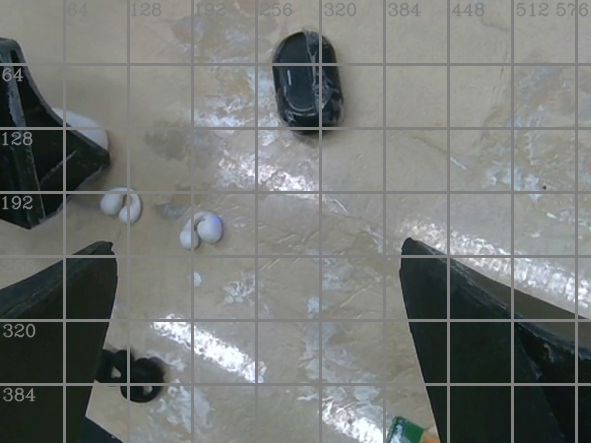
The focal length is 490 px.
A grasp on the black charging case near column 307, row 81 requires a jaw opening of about 0.037 metres.
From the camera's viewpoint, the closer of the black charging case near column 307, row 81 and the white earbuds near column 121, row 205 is the black charging case.
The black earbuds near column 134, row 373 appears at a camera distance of 0.294 metres.
